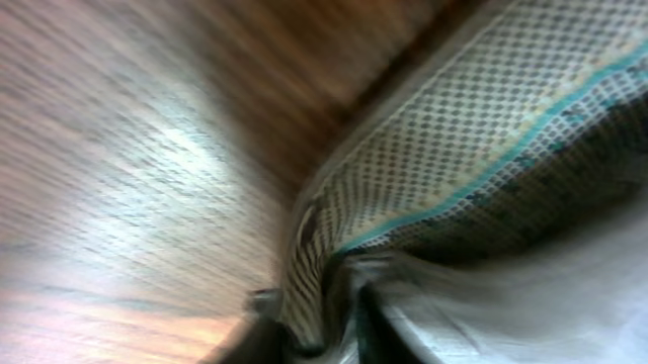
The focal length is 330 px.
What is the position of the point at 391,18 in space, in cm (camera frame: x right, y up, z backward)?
(1.0, 2.5, -4.9)

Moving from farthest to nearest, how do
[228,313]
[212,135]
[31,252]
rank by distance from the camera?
1. [228,313]
2. [31,252]
3. [212,135]

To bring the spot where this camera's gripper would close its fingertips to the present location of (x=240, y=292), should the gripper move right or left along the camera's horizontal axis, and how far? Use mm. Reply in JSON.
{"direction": "left", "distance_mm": 24}

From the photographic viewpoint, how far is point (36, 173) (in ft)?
0.216

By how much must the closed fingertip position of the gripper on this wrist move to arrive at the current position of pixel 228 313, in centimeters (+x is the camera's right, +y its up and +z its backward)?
(-3.0, -0.8, -0.8)

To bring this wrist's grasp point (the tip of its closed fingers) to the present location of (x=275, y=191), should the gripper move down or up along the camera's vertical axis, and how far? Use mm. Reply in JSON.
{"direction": "up", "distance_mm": 32}

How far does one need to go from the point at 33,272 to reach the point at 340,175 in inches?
3.45

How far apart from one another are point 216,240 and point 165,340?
61mm

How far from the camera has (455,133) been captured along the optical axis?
0.063 meters

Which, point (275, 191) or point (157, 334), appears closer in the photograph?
point (275, 191)

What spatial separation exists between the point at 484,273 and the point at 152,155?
87mm

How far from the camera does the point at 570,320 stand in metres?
0.104

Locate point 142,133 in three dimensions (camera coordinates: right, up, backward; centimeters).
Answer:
(-3.4, 0.9, -6.1)

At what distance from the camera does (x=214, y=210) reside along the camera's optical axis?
2.91 inches

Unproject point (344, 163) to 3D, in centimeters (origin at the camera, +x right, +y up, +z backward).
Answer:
(0.4, 0.4, -6.6)

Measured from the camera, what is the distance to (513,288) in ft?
0.307

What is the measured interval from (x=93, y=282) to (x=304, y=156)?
74 mm

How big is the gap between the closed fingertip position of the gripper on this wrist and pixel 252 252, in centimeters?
2.6

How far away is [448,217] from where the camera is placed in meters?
0.077

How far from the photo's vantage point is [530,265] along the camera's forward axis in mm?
89

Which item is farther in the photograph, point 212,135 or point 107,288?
point 107,288

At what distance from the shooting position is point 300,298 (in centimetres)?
8.6

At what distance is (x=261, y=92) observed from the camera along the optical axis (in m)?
0.056

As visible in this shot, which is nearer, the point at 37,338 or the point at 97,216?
the point at 97,216

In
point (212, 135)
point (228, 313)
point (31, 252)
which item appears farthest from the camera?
point (228, 313)

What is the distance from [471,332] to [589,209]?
53 millimetres

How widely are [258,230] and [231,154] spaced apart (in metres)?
0.022
